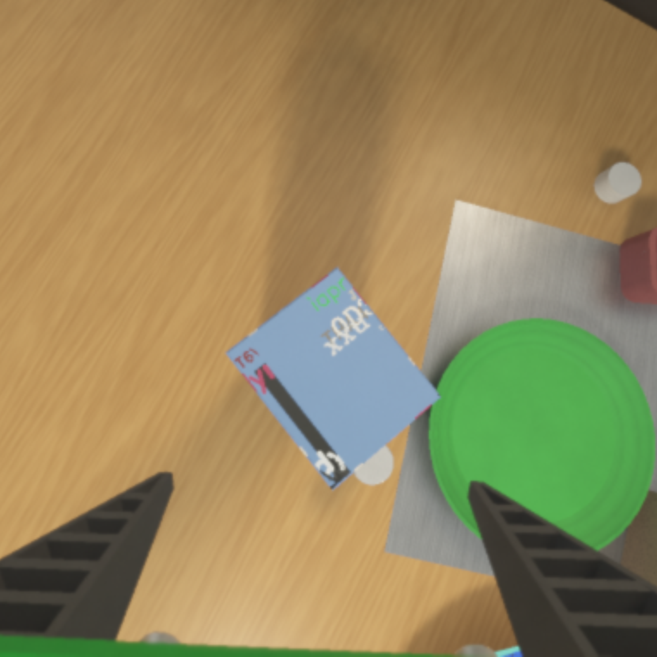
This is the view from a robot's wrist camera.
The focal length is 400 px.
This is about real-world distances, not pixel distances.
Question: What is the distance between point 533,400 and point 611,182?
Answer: About 21.5 centimeters

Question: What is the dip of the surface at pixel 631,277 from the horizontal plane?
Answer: About 90°

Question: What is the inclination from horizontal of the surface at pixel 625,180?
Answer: About 0°

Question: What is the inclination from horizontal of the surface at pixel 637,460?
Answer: About 30°

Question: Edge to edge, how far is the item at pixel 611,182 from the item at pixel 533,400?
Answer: About 13.4 centimeters

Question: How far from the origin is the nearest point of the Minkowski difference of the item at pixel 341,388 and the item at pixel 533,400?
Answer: About 6.8 centimeters

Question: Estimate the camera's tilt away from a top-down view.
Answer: About 10°

